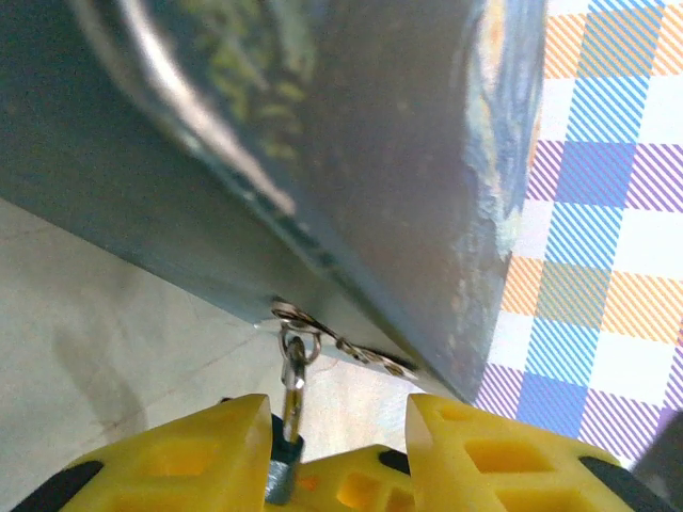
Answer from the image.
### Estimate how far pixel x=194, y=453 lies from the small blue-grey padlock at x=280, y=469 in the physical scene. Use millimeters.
40 mm.

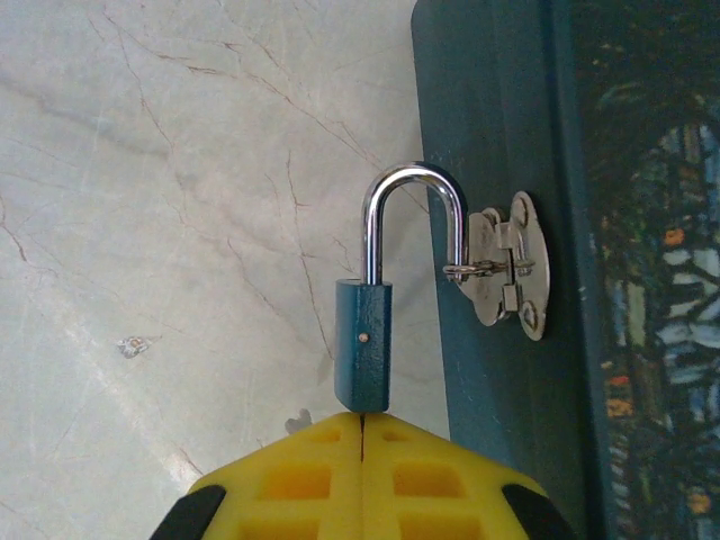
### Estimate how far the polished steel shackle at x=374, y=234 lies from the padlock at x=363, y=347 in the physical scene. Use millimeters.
22 mm.

